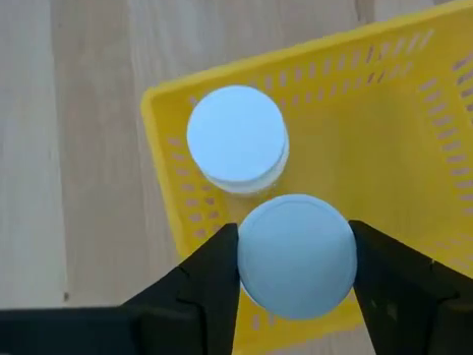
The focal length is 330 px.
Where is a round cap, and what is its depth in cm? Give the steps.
Position in the image: (296, 248)
Opposite edges: (297, 194), (297, 318)
Size in pixels = 318 - 194 = 124 px
Actual size ~ 3.3 cm
Depth = focal length * actual size / size in pixels = 330 * 3.3 / 124 = 8.8 cm
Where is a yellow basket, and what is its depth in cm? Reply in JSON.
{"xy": [418, 146], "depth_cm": 18.2}
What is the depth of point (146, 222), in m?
0.181
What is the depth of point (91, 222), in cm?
18.2
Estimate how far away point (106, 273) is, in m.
0.178
